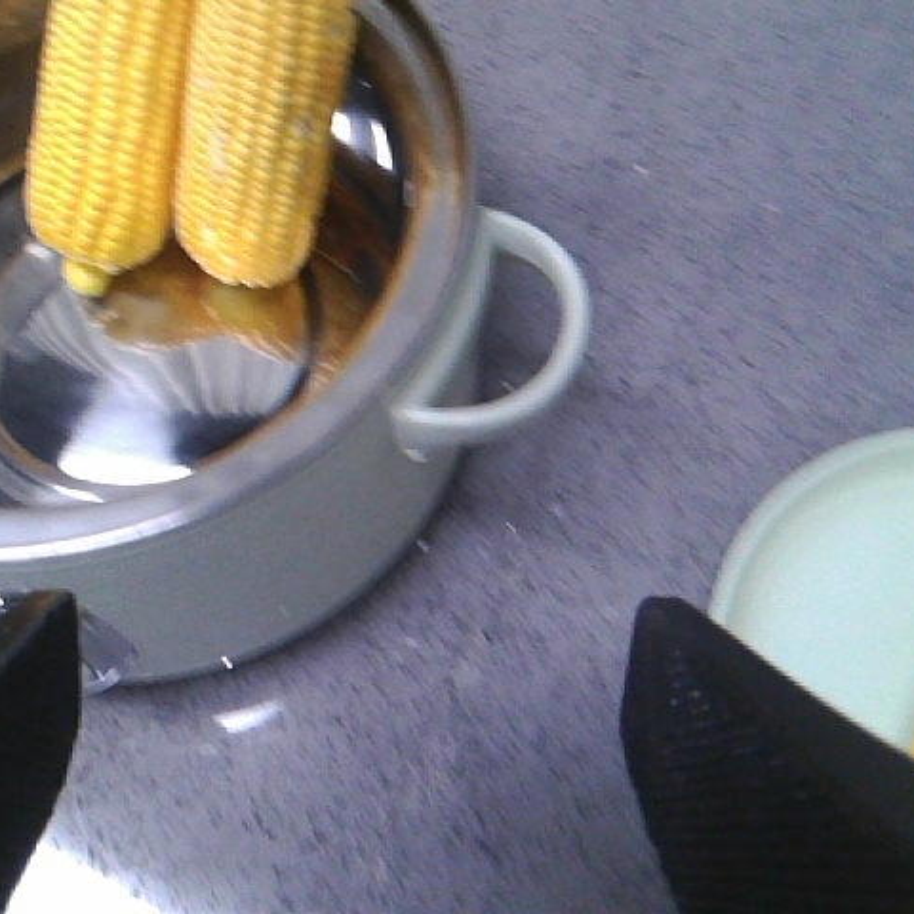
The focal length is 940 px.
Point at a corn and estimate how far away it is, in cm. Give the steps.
Location: (267, 58)
Edges: (183, 131), (331, 146)
Span in the image = sqrt((331 - 183)^2 + (146 - 131)^2) = 149 px
Actual span: about 4.7 cm
Distance = focal length * actual span / span in the image = 940 * 4.7 / 149 = 29.7 cm
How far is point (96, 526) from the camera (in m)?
0.222
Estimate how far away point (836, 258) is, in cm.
40.9
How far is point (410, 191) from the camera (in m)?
0.272
